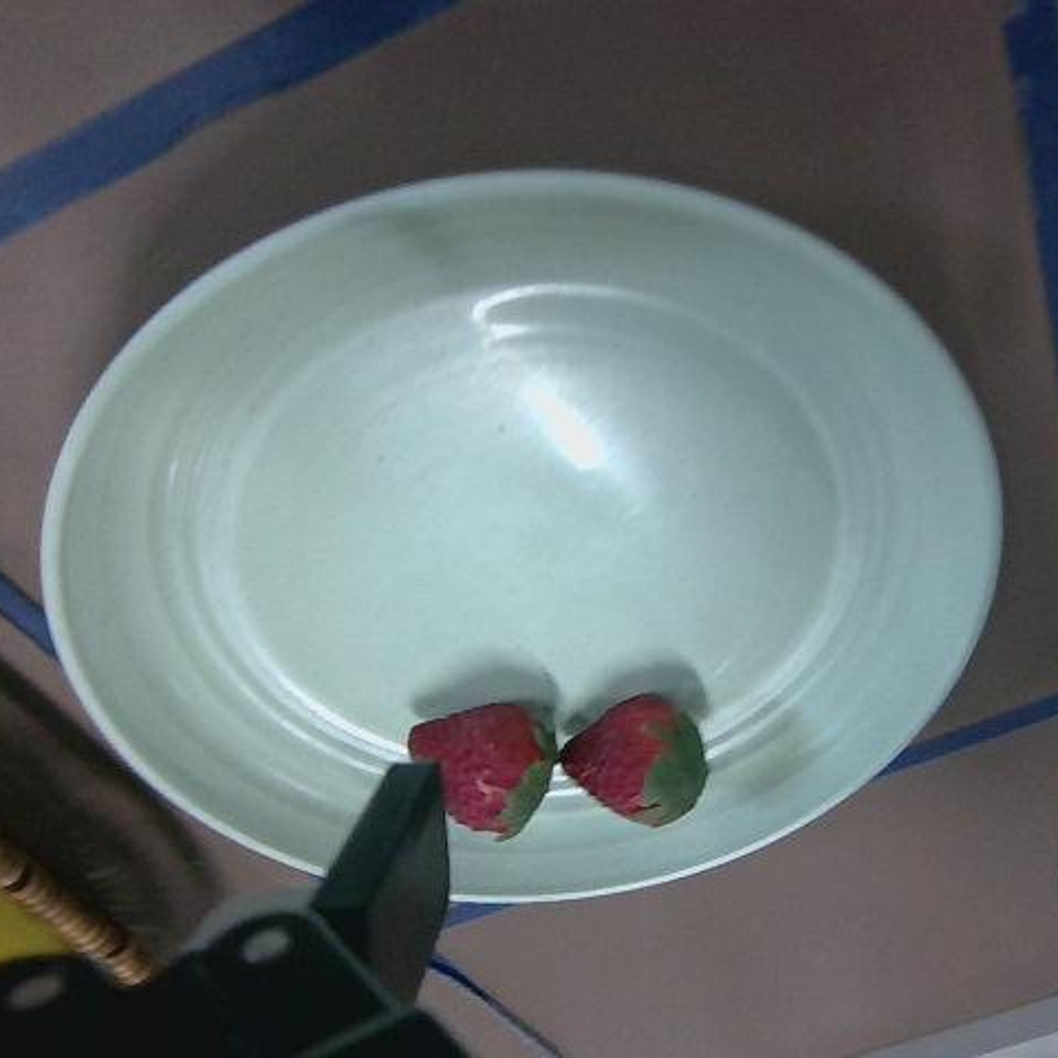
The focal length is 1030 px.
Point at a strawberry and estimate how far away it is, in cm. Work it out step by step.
Position in the image: (497, 750)
Opposite edges: (460, 712), (530, 816)
Apparent size = √((530 - 460)² + (816 - 712)²) = 125 px
Physical size ≈ 3.1 cm
Depth = focal length × physical size / apparent size = 1030 × 3.1 / 125 = 25.5 cm
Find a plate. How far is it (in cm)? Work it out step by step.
Position in the image: (565, 441)
Opposite edges: (45, 535), (999, 535)
Apparent size = 999 - 45 = 954 px
Physical size ≈ 18.9 cm
Depth = focal length × physical size / apparent size = 1030 × 18.9 / 954 = 20.4 cm
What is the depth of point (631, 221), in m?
0.173
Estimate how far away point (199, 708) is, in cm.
23.5
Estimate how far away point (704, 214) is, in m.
0.169
